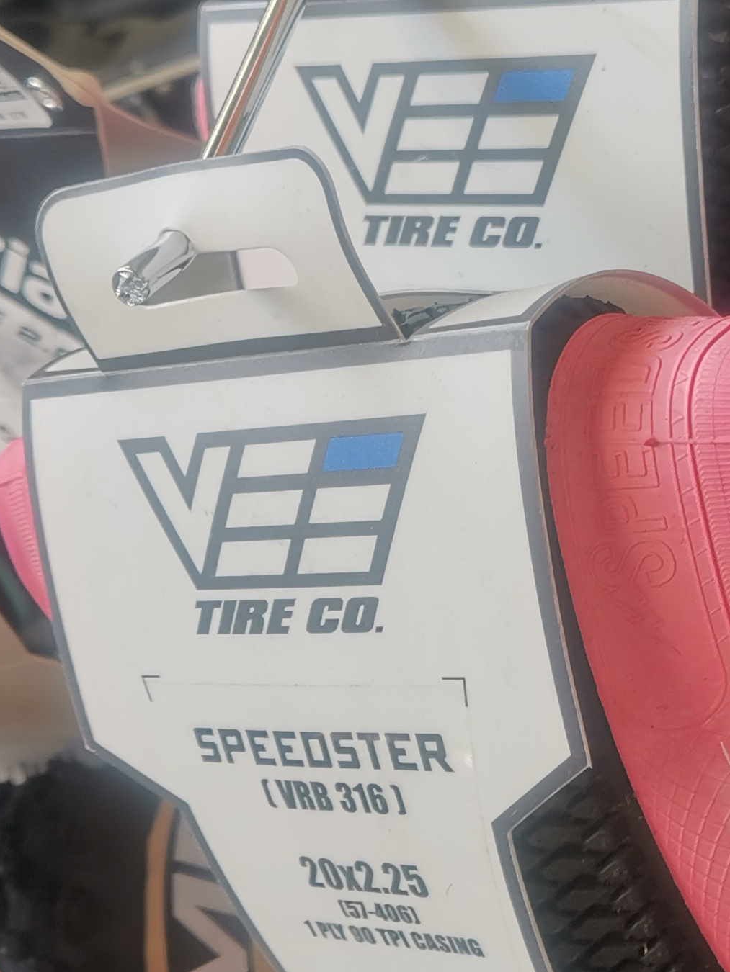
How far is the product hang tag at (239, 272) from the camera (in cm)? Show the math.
Edges: (49, 270), (351, 241)
True size ≈ 4.2 cm
Size in the image = √((351 - 49)² + (270 - 241)²) = 303 px
Focal length ≈ 2050 px
Distance from the camera = focal length · true size / size in the image = 2050 · 4.2 / 303 = 28.4 cm
